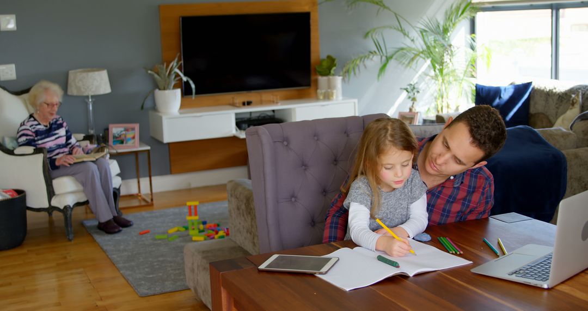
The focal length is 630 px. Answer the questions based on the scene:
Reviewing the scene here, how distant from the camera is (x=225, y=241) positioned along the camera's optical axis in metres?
3.07

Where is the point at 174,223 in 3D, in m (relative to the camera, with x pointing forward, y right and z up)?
(4.73, -0.89, -0.51)

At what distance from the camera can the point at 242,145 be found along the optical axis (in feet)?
20.0

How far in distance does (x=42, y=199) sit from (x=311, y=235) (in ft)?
8.74

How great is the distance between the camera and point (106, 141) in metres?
5.37

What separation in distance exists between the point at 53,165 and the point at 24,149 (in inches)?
8.8

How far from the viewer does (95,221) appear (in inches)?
192

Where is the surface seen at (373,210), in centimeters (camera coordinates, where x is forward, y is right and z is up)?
(199, 25, -17)

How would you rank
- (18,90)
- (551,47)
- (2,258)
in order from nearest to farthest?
(2,258), (18,90), (551,47)

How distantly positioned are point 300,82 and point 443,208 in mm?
4191

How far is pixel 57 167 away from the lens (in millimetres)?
4469

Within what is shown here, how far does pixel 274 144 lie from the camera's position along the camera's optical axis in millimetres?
2361

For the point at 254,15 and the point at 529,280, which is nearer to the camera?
the point at 529,280

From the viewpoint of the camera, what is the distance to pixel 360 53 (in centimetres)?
651

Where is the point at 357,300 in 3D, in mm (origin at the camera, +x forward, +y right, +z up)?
(1429, 143, -325)

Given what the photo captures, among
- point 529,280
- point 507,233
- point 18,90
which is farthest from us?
point 18,90

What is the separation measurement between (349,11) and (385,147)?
4.71 meters

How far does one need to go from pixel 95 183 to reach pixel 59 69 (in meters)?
1.37

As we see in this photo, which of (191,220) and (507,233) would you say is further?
(191,220)

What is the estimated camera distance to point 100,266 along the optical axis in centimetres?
389

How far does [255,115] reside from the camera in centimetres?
612

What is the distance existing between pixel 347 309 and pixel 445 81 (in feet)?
17.9

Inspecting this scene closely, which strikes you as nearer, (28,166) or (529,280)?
(529,280)
